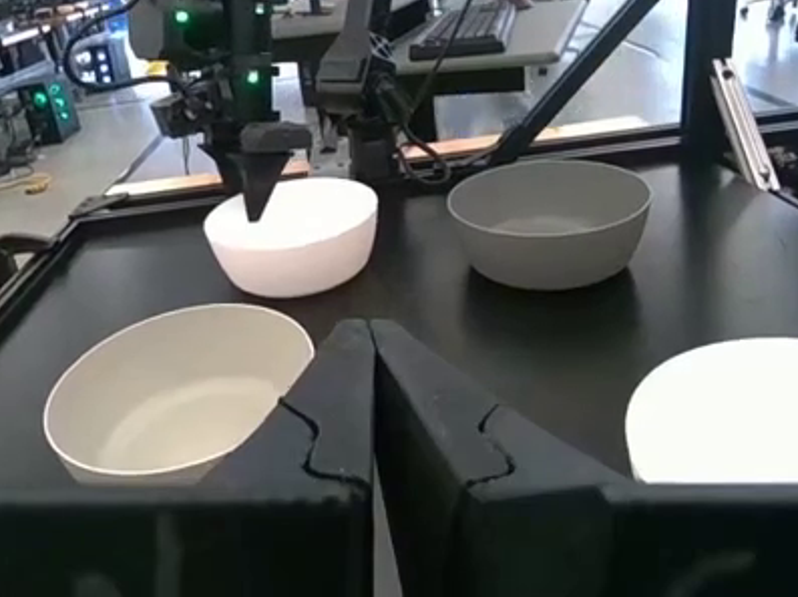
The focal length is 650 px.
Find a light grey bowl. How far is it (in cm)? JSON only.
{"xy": [549, 216], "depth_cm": 61.3}
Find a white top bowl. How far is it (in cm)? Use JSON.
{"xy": [762, 409], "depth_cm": 32.7}
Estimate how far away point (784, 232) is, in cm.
54.6
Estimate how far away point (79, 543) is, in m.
0.036
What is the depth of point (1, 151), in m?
4.589
